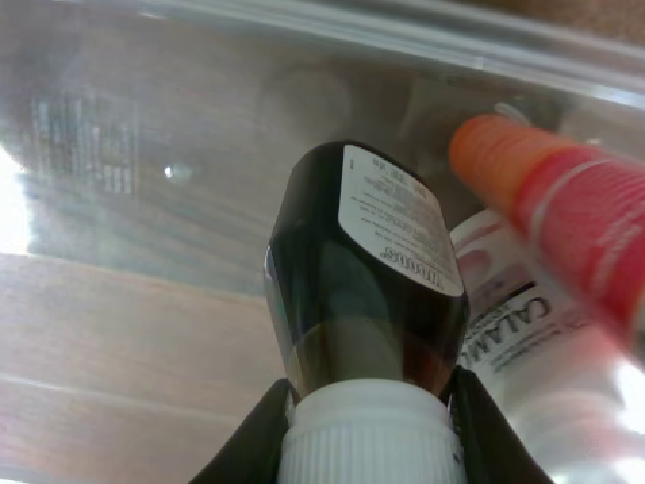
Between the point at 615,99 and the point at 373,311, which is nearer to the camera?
the point at 373,311

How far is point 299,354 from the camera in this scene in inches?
3.25

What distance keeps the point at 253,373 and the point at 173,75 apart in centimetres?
14.6

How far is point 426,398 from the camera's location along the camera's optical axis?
0.07 m

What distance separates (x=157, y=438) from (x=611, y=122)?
0.28 meters

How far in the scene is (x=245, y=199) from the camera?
0.19 m

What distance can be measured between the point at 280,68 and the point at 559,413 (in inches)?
5.69

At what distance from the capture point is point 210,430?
0.25m

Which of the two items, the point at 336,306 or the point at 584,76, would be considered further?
the point at 584,76

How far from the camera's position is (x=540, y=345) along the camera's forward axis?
0.10 m

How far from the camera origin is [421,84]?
165 millimetres

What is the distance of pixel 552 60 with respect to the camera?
157 mm

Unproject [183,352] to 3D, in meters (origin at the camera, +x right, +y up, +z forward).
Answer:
(-0.071, -0.056, 0.228)

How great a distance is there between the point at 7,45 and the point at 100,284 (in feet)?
0.35

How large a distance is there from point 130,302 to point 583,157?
20.2 cm

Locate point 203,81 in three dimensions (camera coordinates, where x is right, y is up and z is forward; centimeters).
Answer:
(-4.6, 6.2, 17.2)

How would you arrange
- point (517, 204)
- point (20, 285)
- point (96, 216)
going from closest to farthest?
point (517, 204)
point (96, 216)
point (20, 285)

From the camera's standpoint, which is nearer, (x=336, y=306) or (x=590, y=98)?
(x=336, y=306)

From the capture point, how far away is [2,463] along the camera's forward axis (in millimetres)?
275

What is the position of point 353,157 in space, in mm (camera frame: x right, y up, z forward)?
(9, 24, 126)

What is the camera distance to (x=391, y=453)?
0.06 meters

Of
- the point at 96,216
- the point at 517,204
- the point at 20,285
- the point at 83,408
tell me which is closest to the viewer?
the point at 517,204

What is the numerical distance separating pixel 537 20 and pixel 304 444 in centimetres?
16.1
